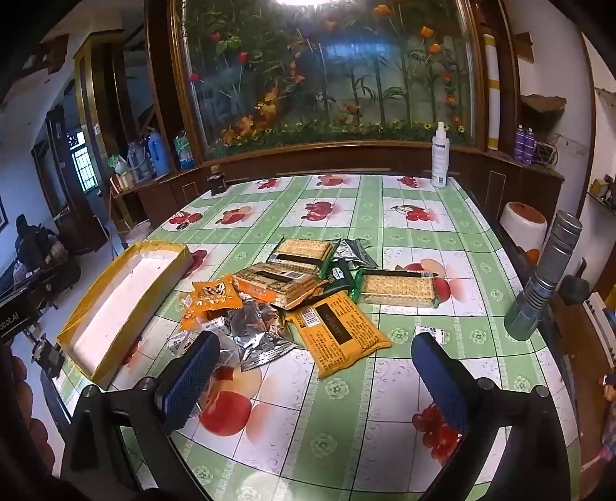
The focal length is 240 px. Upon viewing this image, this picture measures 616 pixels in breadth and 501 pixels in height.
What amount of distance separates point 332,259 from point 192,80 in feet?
5.387

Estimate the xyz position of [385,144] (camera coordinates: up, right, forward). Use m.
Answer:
(0.646, 0.376, 1.107)

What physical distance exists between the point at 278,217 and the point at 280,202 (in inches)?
3.11

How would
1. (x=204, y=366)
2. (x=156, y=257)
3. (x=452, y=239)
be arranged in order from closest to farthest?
(x=204, y=366) → (x=452, y=239) → (x=156, y=257)

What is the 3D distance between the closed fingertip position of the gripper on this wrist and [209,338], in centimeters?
5.9

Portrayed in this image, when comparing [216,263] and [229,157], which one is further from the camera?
[229,157]

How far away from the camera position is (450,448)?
0.431ft

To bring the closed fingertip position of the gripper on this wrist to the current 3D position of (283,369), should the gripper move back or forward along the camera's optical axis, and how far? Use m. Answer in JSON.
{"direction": "forward", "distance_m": 0.097}

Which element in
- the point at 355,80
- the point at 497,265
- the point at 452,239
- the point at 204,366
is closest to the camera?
the point at 204,366

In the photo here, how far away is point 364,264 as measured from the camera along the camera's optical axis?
12.35 inches

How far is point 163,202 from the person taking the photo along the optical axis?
1.441 meters

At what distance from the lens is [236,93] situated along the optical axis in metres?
1.117

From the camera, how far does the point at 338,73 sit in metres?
0.985

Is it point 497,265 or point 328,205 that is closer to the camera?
point 497,265

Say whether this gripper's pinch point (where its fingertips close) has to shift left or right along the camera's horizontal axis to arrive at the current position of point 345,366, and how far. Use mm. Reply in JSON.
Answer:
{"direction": "right", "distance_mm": 29}

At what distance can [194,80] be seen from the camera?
3.461 ft

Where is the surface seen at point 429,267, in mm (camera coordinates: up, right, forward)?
(-2, 165, 313)

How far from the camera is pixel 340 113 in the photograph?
1.134 m

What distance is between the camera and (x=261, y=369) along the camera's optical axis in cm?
22.7

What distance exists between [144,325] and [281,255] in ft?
0.789

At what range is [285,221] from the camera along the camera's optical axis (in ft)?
1.561

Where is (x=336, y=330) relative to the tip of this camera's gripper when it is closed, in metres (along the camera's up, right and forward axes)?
(-0.029, 0.021, 0.105)

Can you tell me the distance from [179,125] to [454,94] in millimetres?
1846

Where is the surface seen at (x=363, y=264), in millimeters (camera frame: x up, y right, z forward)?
(2, 65, 314)

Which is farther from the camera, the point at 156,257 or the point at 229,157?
the point at 229,157

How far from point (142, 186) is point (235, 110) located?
0.911 m

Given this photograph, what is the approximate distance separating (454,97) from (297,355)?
1.486 meters
